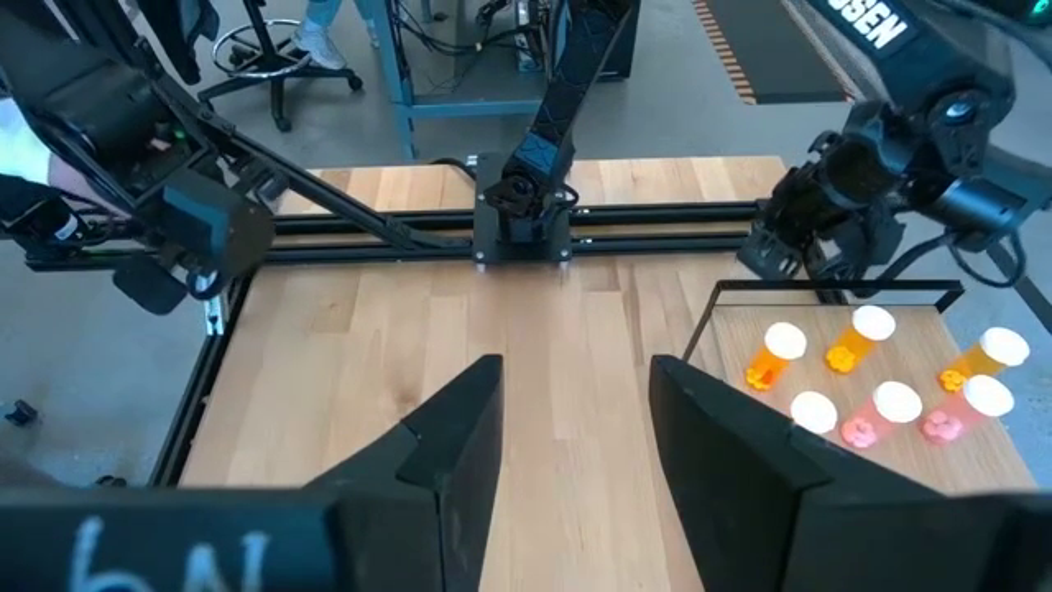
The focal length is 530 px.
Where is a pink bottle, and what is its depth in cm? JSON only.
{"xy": [983, 402], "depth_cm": 34.3}
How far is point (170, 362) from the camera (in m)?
1.515
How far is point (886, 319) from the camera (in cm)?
38.1
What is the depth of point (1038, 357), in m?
1.514
